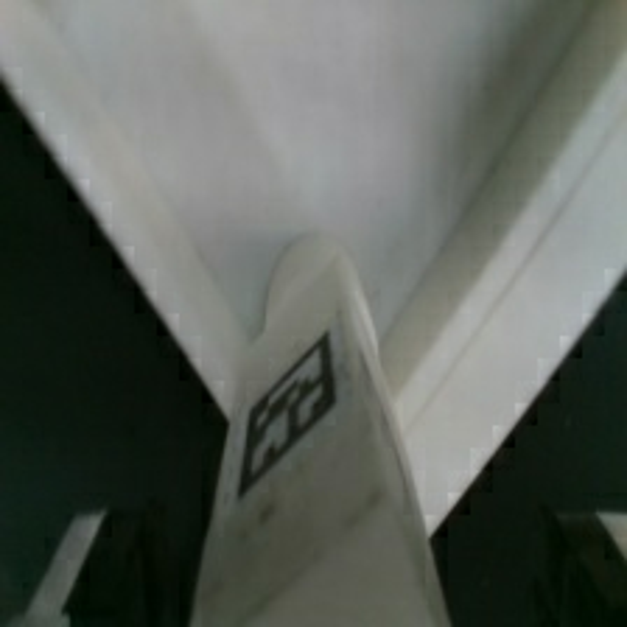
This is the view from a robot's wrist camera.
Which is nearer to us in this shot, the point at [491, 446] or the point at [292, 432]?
point at [292, 432]

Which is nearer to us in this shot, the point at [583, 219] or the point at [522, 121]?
point at [583, 219]

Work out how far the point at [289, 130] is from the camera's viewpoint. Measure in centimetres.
14.0

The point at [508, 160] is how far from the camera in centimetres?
14.0

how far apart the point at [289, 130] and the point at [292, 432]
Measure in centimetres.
7.6

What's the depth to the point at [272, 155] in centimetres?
14.1

